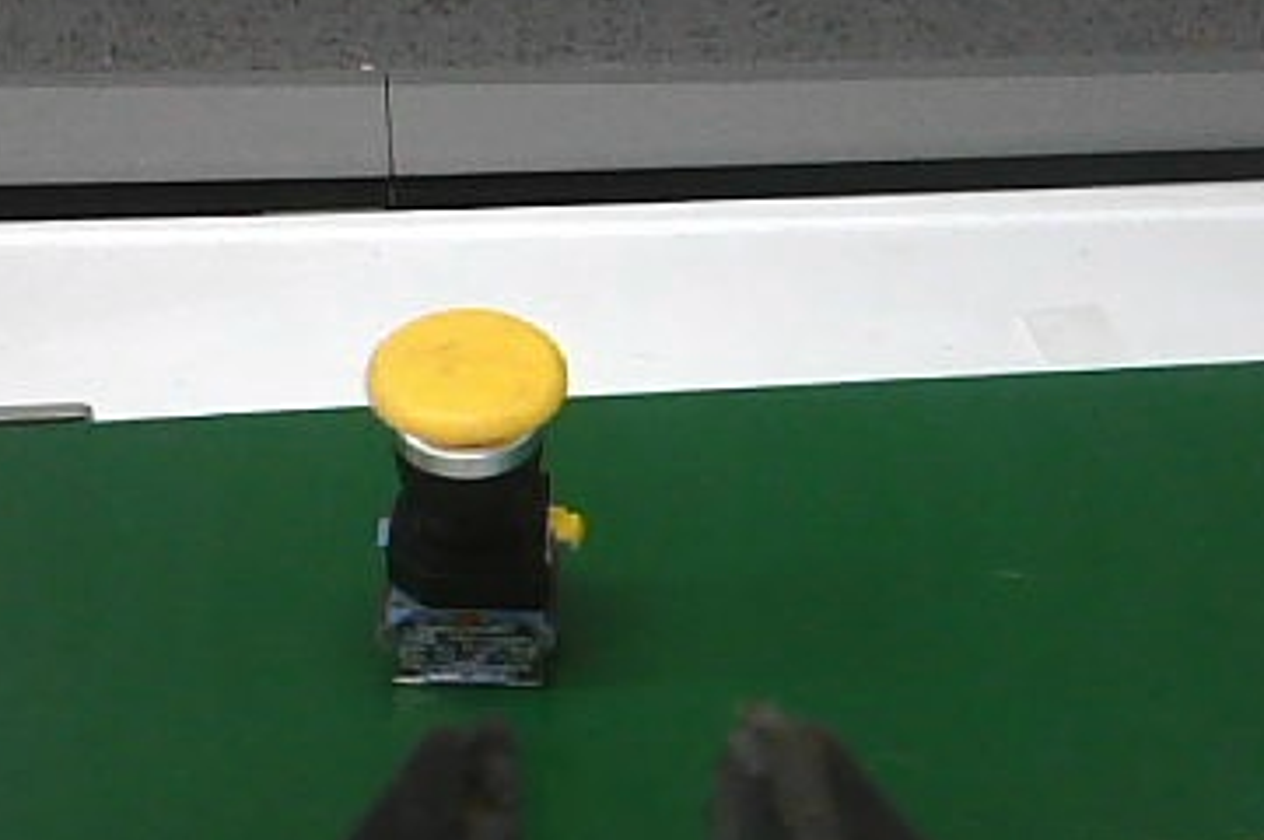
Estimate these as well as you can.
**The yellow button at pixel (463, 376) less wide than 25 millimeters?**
no

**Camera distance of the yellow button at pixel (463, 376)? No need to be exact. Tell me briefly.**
It's about 321 millimeters away.

